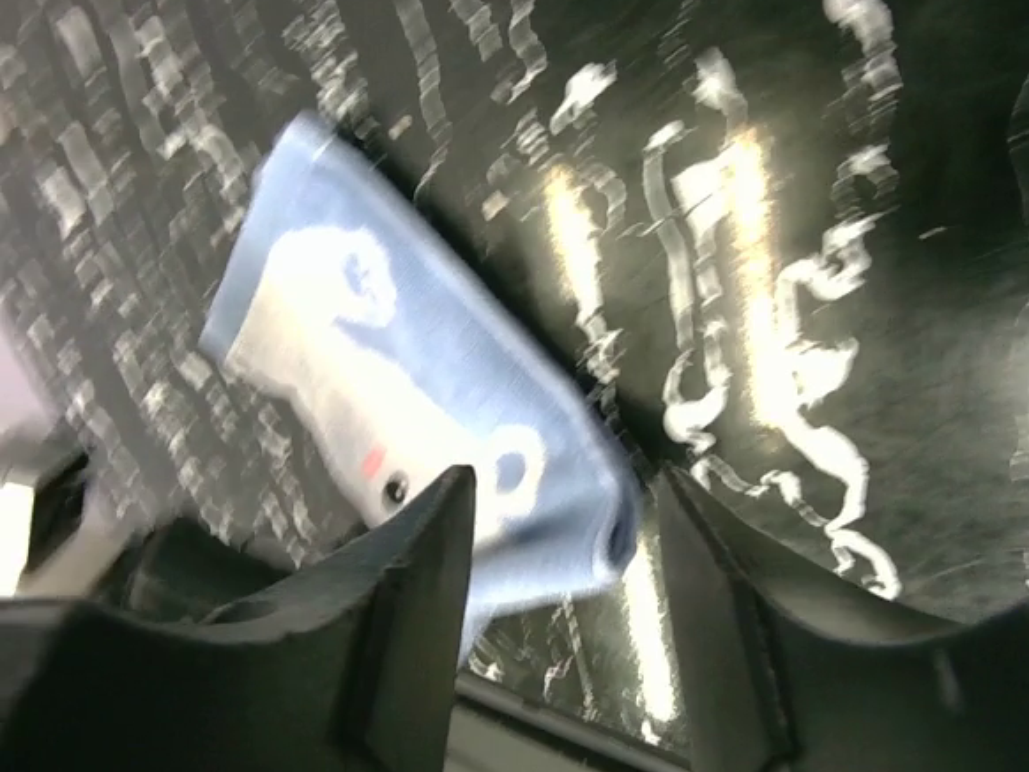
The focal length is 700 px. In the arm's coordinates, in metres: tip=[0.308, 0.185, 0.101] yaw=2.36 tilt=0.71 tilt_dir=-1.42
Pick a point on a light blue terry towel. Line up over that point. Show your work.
Light blue terry towel: pixel (347, 311)
Spot straight below the gripper: (733, 343)
Offset right in the picture ≈ -0.170 m
Offset up in the picture ≈ -0.019 m, after correcting for the viewing angle (in raw pixels, the point is above the landing spot)
Picture right, in the arm's axes = (cos(yaw), sin(yaw)) = (cos(2.36), sin(2.36)) = (-0.710, 0.704)
Picture up, in the arm's axes = (-sin(yaw), cos(yaw)) = (-0.704, -0.710)
Move = offset right × picture right + offset up × picture up = -0.170 × (-0.710, 0.704) + (-0.019) × (-0.704, -0.710) = (0.134, -0.106) m
New position = tip + move = (0.308, 0.185) + (0.134, -0.106) = (0.442, 0.079) m
Length of the move = √(0.134² + (-0.106)²) = 0.171 m
Lined up before the move (within 0.02 m)? 0.171 ≥ 0.02, so no
